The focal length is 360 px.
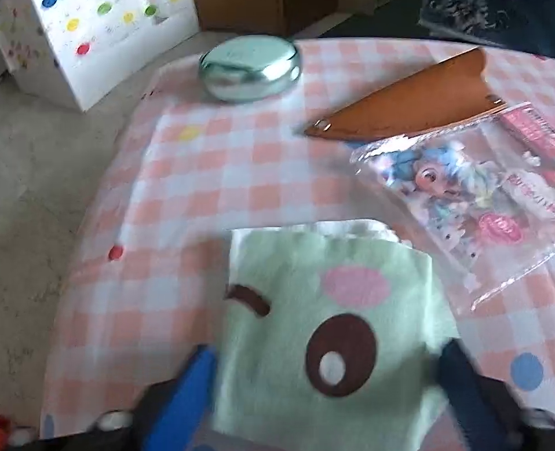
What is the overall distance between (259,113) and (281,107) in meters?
0.01

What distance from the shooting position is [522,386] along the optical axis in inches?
3.78

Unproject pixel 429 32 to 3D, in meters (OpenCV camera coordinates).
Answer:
(0.212, -0.293, 0.439)

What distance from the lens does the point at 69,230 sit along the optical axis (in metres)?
0.78

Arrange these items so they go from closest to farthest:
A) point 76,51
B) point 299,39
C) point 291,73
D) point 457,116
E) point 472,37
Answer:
1. point 457,116
2. point 291,73
3. point 472,37
4. point 76,51
5. point 299,39

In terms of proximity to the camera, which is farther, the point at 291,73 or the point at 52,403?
the point at 291,73

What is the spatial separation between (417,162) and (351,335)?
0.10 meters

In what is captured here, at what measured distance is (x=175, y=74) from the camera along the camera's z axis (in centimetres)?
25.9

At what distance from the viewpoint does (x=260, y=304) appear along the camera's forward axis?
0.403 ft

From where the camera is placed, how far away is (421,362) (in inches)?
3.96

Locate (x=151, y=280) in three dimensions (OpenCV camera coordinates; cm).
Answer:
(-5.5, 2.2, 14.6)

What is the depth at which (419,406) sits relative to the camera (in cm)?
9.6

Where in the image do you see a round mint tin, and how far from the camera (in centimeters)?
(249, 66), 20.3 centimeters

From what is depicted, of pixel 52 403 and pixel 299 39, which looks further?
pixel 299 39

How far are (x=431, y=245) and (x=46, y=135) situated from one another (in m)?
1.37

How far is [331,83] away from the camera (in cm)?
21.9

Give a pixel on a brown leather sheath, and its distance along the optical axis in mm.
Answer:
[415, 104], 183 mm

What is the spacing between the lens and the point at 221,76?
0.21m

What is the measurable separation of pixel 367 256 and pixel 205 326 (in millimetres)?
65
